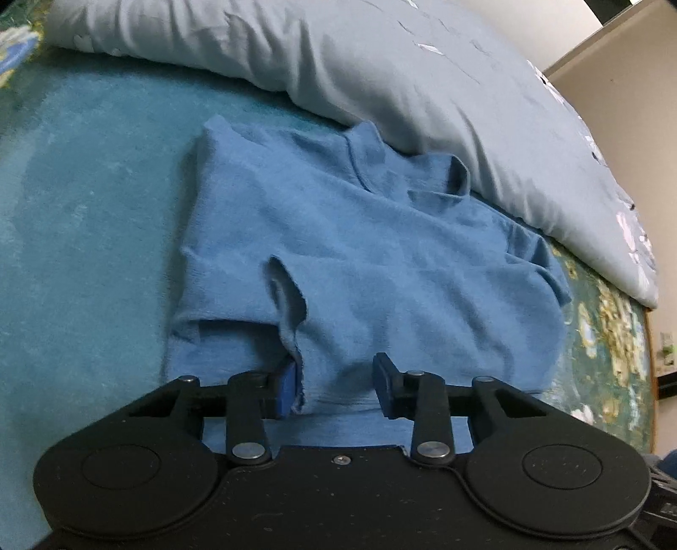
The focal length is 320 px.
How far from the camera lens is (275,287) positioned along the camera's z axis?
153 mm

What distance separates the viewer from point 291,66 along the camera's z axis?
7.70 inches

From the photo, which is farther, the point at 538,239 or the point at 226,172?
the point at 538,239

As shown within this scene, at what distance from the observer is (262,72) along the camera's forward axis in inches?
7.75

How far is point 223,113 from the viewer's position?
0.20 metres

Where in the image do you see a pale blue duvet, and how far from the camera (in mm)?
[381,64], 215 mm

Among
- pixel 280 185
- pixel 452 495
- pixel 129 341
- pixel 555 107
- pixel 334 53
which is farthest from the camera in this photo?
pixel 555 107

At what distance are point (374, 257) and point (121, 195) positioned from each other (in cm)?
16.9

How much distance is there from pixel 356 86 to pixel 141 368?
0.802 feet

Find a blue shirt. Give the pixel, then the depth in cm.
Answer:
[339,254], 18.3 cm

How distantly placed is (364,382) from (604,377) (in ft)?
1.58

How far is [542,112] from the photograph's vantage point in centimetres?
47.9

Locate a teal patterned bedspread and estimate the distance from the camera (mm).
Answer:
(85, 212), 137 mm

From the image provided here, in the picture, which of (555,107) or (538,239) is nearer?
(538,239)

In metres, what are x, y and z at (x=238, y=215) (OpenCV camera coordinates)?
(-0.054, -0.034, 0.155)

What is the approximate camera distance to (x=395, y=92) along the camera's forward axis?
0.23 metres

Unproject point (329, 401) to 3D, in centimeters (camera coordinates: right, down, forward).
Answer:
(-0.7, 6.0, 15.1)

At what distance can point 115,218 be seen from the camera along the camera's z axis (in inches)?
5.76

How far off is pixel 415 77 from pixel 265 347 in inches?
10.06

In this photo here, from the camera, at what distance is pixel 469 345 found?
19.5 centimetres
